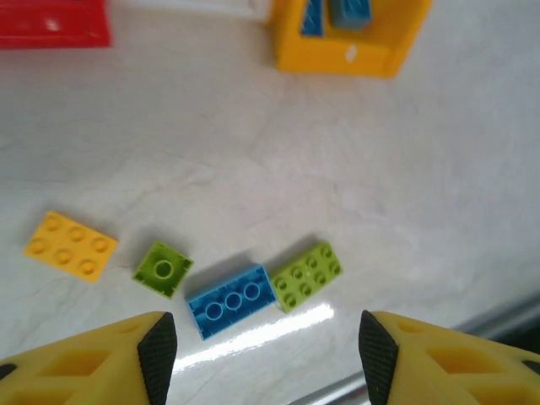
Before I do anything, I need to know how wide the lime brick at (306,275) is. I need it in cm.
3.4 cm.
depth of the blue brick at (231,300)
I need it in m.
0.255 m.
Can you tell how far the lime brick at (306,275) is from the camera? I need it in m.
0.275 m.
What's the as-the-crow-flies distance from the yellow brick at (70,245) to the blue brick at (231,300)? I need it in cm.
12.0 cm.
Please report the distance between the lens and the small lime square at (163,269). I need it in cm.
23.8 cm.
